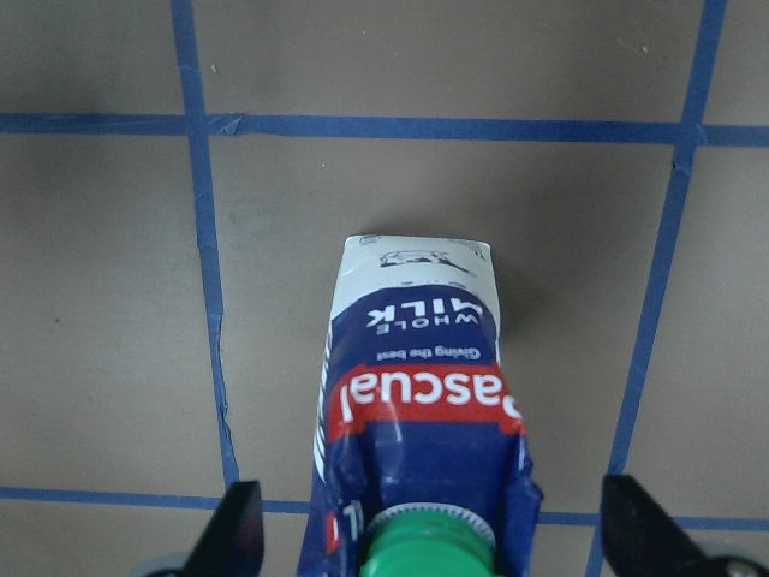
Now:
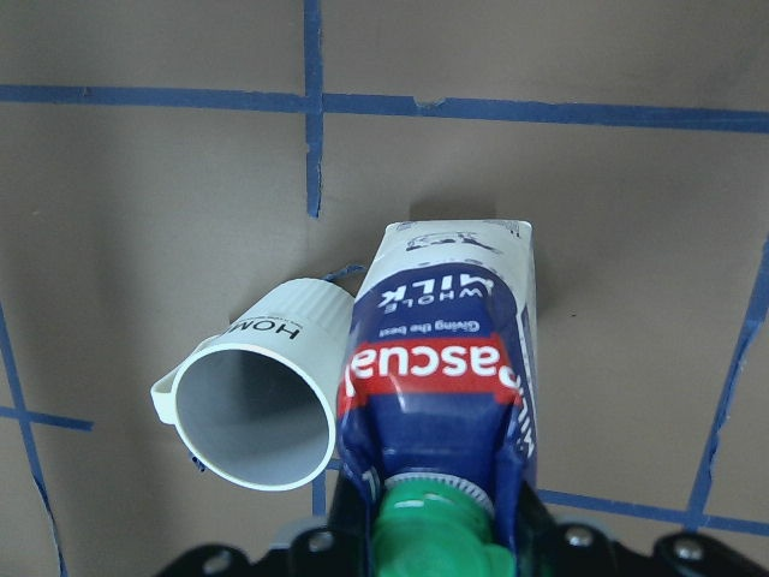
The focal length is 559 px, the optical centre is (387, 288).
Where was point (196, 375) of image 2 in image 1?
out of view
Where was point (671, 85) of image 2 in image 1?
[57, 92]
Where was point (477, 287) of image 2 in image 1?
moved
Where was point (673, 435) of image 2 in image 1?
[188, 428]
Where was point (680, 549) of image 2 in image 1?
on the gripper
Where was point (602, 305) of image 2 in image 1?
[78, 309]
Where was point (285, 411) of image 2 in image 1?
out of view
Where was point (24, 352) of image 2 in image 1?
out of view
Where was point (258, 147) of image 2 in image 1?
out of view
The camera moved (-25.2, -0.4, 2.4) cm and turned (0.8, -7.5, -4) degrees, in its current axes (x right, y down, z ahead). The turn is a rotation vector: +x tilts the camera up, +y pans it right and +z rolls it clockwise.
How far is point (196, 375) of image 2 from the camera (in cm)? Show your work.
In image 1: out of view, so can't triangulate
Depth by eye ~ 27.9 cm
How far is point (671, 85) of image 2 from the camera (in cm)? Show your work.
In image 1: (57, 92)
Lens distortion: small
Without the rotation = (57, 92) rotated by (-0.8, 7.5, 4) degrees = (163, 94)
Parallax in x = 163 - 671 = -508 px
Pixels from centre = 163 - 387 = -224 px
Depth = (focal length * move right - pixels from centre * move ahead) / parallax = (559 * (-25.2) - (-224) * 2.4) / (-508) = (-14086.8 - (-537.6)) / (-508) = -13549.2 / (-508) = 26.7 cm
